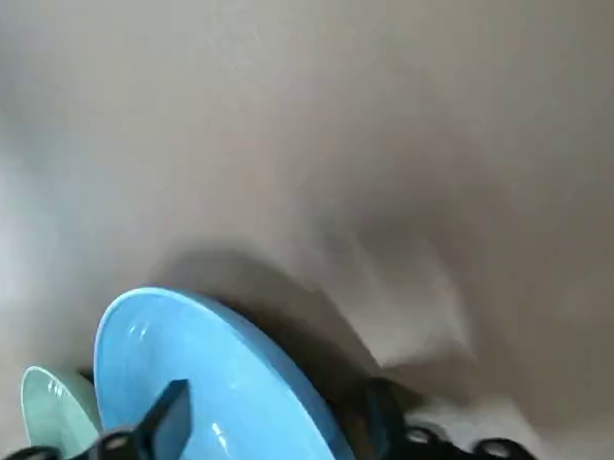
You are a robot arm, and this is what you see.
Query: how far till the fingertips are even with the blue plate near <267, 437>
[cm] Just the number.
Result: 2.3
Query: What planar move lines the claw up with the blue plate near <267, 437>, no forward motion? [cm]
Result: left by 0.9 and down by 3.5
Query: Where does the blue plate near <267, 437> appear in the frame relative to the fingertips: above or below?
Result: below
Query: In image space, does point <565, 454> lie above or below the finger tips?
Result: below
